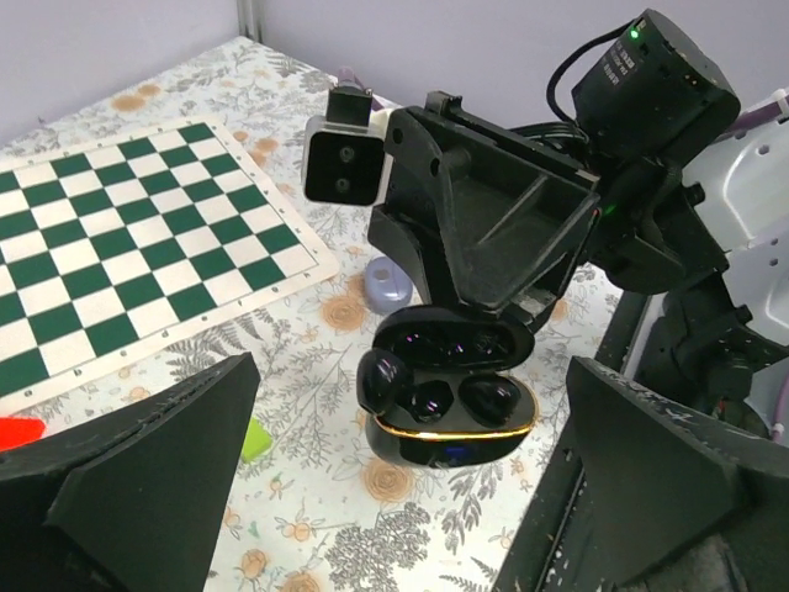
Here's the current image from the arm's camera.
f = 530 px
In the photo, the glossy black charging case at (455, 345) is found to the right of the gripper.
Only counting the approach direction, the glossy black charging case is forward of the fingertip plane by 13 mm.
Lining my fingers up with the earbud at (488, 394) takes a sideways move of 24 mm to the right.
